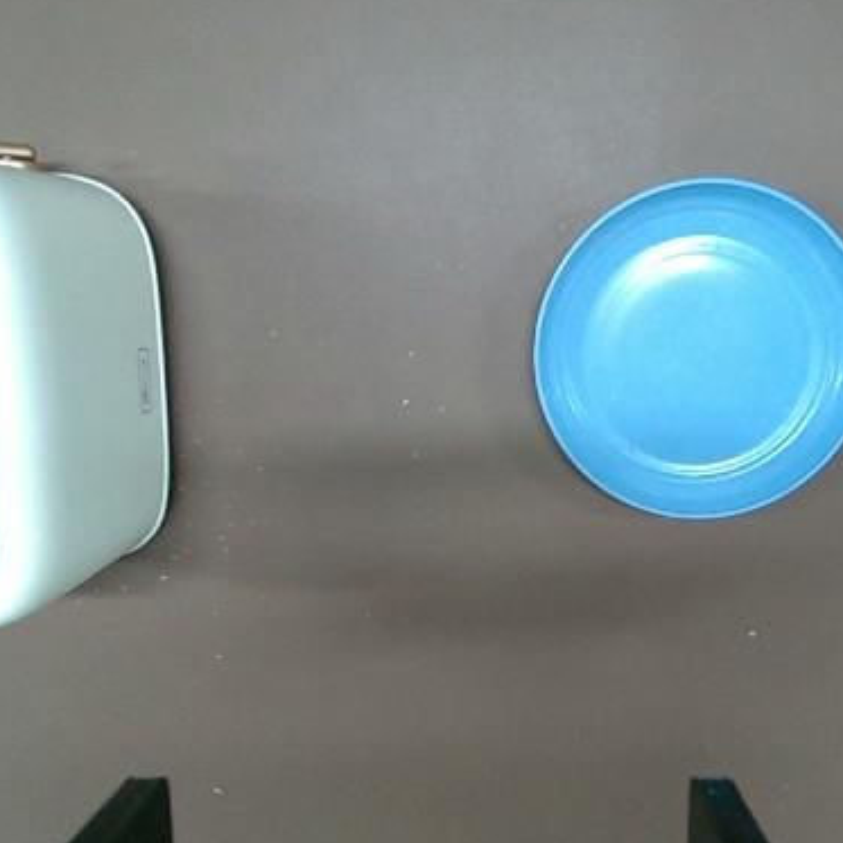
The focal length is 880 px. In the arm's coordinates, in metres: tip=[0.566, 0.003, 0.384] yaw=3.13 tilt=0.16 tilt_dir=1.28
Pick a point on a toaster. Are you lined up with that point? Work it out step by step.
Toaster: at (41, 396)
Going straight down, the gripper lands at: (499, 414)
Gap right in the image ≈ -0.203 m
Gap up in the image ≈ 0.039 m
Image right, in the arm's axes = (cos(yaw), sin(yaw)) = (cos(3.13), sin(3.13)) = (-1.000, 0.012)
Image up, in the arm's axes = (-sin(yaw), cos(yaw)) = (-0.012, -1.000)
Move = gap right × image right + gap up × image up = -0.203 × (-1.000, 0.012) + 0.039 × (-0.012, -1.000) = (0.203, -0.041) m
Target = tip + move = (0.566, 0.003) + (0.203, -0.041) = (0.769, -0.038) m
Length of the move = √(0.203² + (-0.041)²) = 0.207 m
Lined up (within 0.02 m)? 0.207 ≥ 0.02, so no
